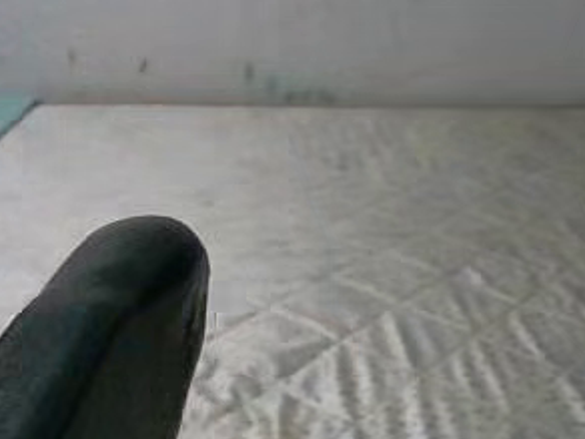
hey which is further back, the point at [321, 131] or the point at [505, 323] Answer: The point at [321, 131]
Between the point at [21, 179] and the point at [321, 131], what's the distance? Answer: About 483 mm
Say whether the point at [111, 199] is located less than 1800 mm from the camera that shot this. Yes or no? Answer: Yes
